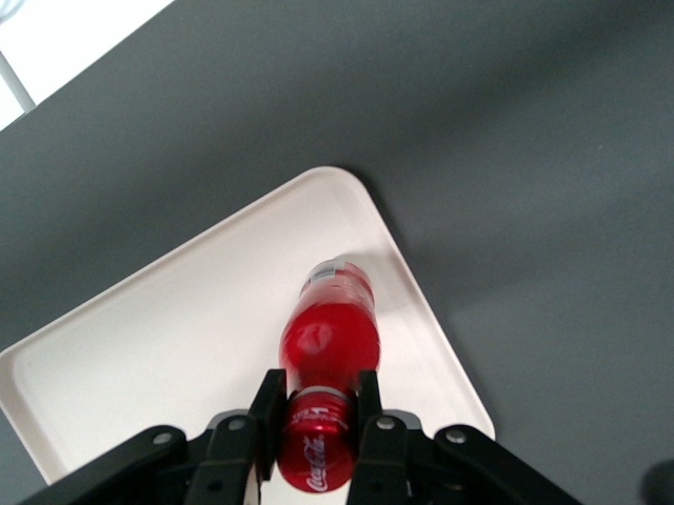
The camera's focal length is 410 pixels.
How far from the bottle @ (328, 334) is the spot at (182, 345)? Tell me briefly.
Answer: Roughly 0.216 meters.
